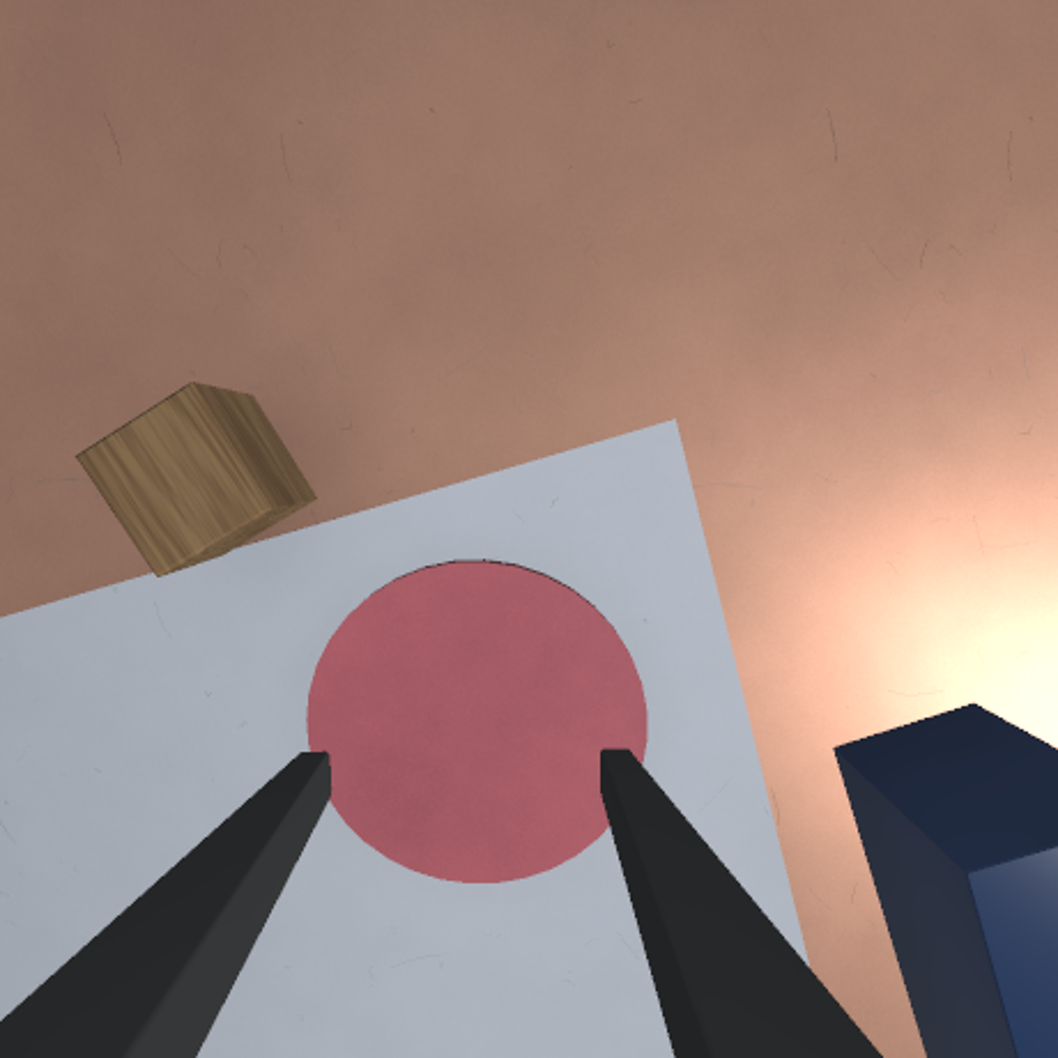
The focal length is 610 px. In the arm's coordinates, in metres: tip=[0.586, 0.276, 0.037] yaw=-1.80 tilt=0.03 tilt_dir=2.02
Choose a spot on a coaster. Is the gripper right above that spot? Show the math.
Coaster: pixel (474, 721)
Where the gripper would land: (475, 718)
Error right in the picture: about 0.000 m
Error up in the picture: about -0.001 m
Picture right, in the arm's axes = (cos(yaw), sin(yaw)) = (cos(-1.80), sin(-1.80)) = (-0.227, -0.974)
Picture up, in the arm's axes = (-sin(yaw), cos(yaw)) = (0.974, -0.227)
Move = error right * picture right + error up * picture up = 0.000 * (-0.227, -0.974) + (-0.001) * (0.974, -0.227) = (-0.001, 0.000) m
New position = tip + move = (0.586, 0.276) + (-0.001, 0.000) = (0.585, 0.276) m
Length of the move = sqrt((-0.001)^2 + 0.000^2) = 0.001 m
Lined up (within 0.02 m)? 0.001 < 0.02, so yes
